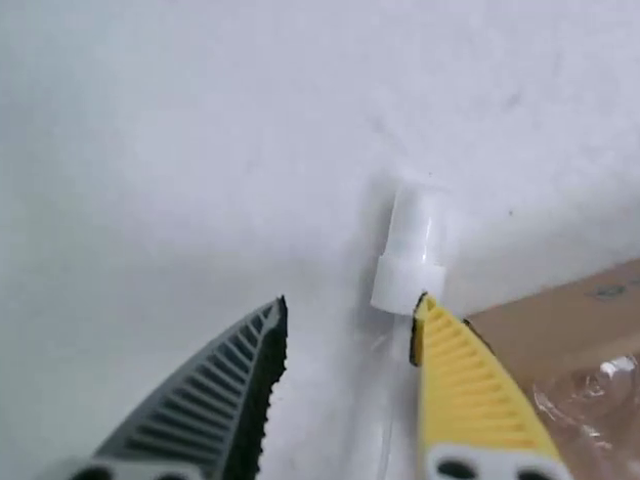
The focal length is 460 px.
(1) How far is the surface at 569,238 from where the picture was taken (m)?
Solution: roughly 0.166 m
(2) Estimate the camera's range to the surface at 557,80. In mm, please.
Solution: roughly 166 mm
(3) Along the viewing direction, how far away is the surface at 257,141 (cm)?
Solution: roughly 17.6 cm
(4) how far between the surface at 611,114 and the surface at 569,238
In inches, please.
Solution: roughly 1.8 in
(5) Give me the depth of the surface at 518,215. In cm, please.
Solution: roughly 16.7 cm
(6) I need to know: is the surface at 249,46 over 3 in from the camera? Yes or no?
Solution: yes
